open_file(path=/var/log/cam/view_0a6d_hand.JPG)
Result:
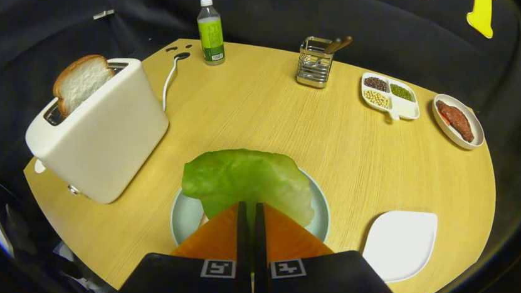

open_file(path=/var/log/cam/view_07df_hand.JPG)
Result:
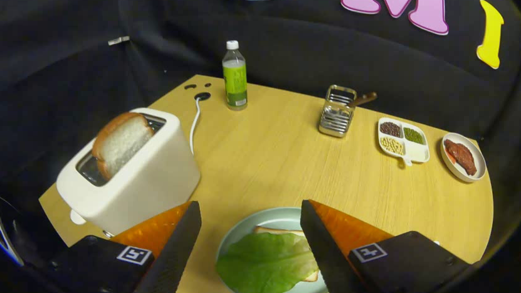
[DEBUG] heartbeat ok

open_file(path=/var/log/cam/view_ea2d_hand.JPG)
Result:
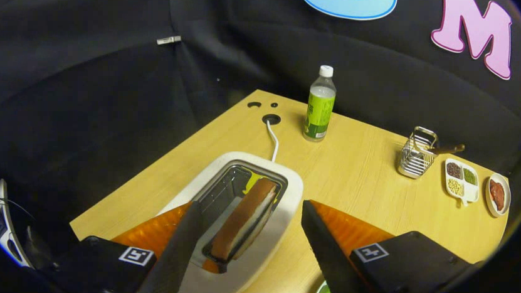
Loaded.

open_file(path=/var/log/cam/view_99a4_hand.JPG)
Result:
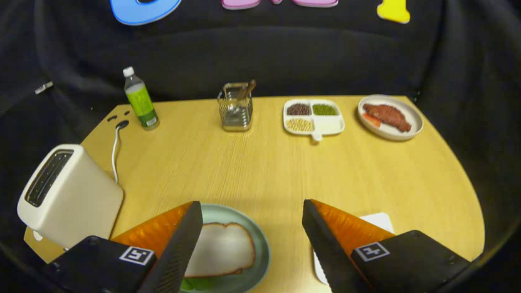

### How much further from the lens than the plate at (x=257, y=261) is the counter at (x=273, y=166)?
~6.6 inches.

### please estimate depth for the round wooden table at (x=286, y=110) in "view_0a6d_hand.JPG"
~15.9 inches.

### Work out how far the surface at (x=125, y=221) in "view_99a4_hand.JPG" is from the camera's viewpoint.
~12.6 inches.

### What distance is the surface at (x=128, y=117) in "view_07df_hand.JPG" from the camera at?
~8.3 inches.

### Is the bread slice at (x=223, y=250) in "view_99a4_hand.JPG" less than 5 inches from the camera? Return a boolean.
False

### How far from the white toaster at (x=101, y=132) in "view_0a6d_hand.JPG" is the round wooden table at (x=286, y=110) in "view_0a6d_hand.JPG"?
~13.0 inches.

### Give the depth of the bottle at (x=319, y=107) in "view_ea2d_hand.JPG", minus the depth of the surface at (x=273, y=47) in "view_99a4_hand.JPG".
-4.6 inches.

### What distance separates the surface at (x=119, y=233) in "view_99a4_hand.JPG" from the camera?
~11.6 inches.

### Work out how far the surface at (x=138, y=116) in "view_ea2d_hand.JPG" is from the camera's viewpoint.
~25.5 inches.

